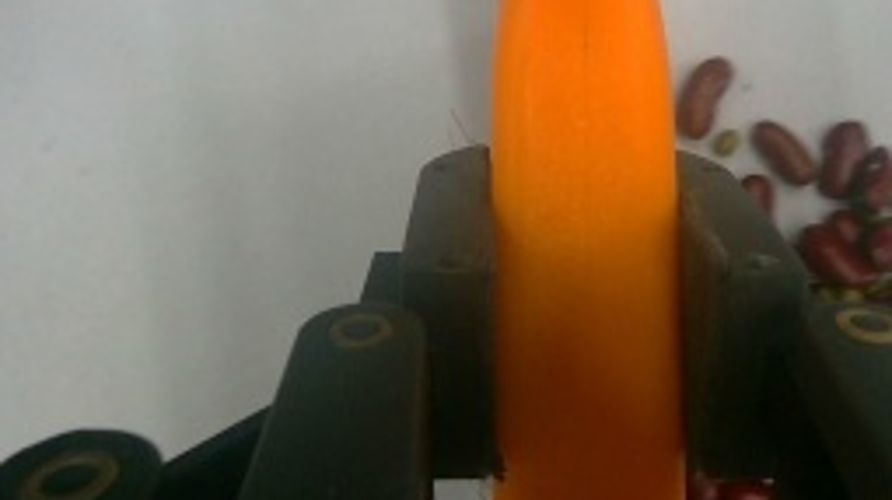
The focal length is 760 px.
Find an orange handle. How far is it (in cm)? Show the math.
Pixel: (589, 498)
Endpoints: (498, 220), (676, 220)
Apparent span = 676 − 498 = 178 px
True span ≈ 2.0 cm
Distance from the camera = focal length × true span / apparent span = 760 × 2.0 / 178 = 8.5 cm
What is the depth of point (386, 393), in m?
0.064
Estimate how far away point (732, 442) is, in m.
0.080
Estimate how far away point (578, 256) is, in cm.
8.2
